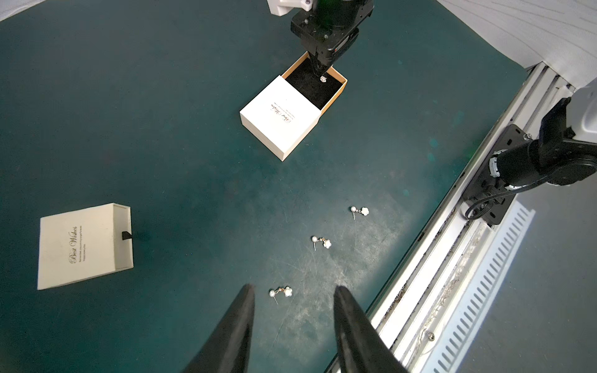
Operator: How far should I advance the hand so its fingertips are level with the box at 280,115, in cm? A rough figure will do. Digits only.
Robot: 27
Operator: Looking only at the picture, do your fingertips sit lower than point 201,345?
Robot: no
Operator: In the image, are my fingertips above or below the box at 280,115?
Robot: below
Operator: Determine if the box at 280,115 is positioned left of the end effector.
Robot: yes
